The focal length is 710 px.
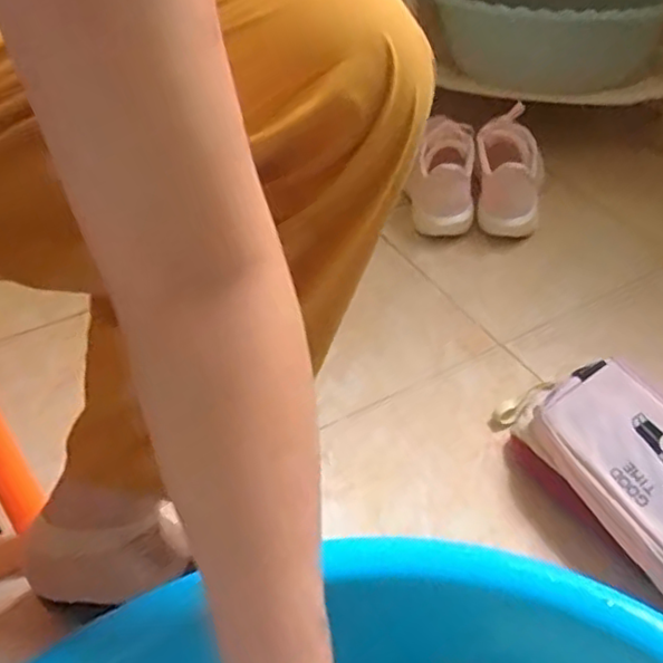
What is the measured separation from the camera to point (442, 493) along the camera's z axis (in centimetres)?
63.4

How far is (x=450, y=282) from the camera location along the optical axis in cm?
86.4

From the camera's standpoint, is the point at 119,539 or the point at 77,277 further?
the point at 119,539

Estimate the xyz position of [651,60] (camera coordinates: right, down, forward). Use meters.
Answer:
(0.507, -0.430, 1.077)

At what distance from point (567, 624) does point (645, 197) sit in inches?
30.14

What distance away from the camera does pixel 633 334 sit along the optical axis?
0.846 meters

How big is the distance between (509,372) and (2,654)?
507 millimetres

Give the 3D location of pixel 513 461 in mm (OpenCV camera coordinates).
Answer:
(171, 122, 663)

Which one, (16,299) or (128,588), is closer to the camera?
(128,588)

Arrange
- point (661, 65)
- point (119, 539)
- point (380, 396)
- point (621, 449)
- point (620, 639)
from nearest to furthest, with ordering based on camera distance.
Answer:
1. point (620, 639)
2. point (119, 539)
3. point (621, 449)
4. point (380, 396)
5. point (661, 65)

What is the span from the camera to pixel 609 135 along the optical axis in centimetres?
105.9

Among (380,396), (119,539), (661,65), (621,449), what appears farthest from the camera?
(661,65)

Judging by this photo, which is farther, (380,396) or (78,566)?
(380,396)

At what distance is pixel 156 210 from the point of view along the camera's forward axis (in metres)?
0.262

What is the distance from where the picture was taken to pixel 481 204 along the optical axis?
0.907 m

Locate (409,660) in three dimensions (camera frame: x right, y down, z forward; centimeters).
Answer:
(4.6, 19.3, 42.8)

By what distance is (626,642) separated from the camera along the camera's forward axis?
0.363 metres

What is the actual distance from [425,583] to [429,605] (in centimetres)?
1.4

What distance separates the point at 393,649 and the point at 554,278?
1.959ft

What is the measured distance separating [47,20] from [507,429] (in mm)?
554

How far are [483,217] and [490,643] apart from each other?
0.611 metres

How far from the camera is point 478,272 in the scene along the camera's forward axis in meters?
0.897

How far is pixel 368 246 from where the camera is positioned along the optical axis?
39.3 cm
